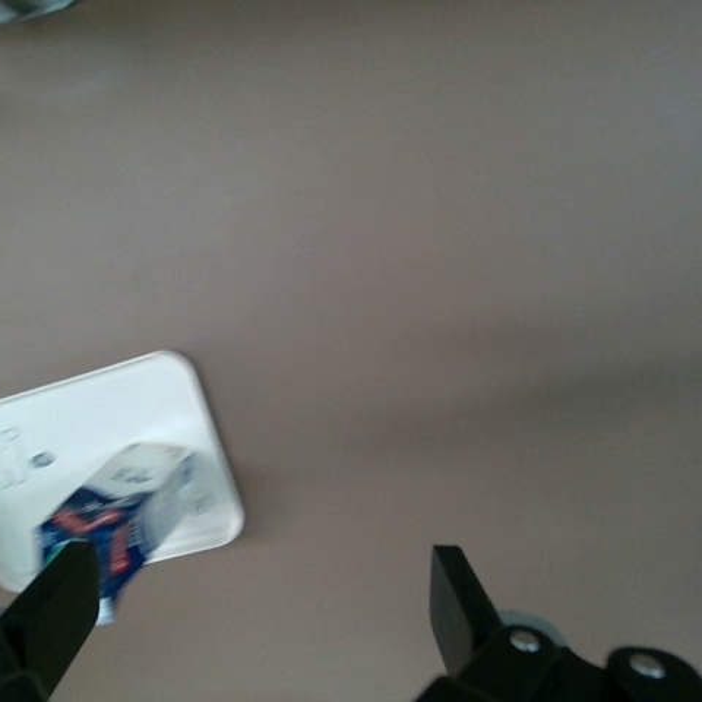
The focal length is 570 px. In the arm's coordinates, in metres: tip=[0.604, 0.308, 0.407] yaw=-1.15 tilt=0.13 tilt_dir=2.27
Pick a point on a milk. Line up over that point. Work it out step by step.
Milk: pixel (107, 519)
Where the gripper would land: (344, 351)
Offset right in the image ≈ -0.176 m
Offset up in the image ≈ -0.109 m
Image right, in the arm's axes = (cos(yaw), sin(yaw)) = (cos(-1.15), sin(-1.15)) = (0.408, -0.913)
Image up, in the arm's axes = (-sin(yaw), cos(yaw)) = (0.913, 0.408)
Move = offset right * image right + offset up * image up = -0.176 * (0.408, -0.913) + (-0.109) * (0.913, 0.408) = (-0.171, 0.116) m
Target = tip + move = (0.604, 0.308) + (-0.171, 0.116) = (0.433, 0.424) m
Length of the move = sqrt((-0.171)^2 + 0.116^2) = 0.207 m
Lined up before moving (within 0.02 m)? 0.207 >= 0.02, so no
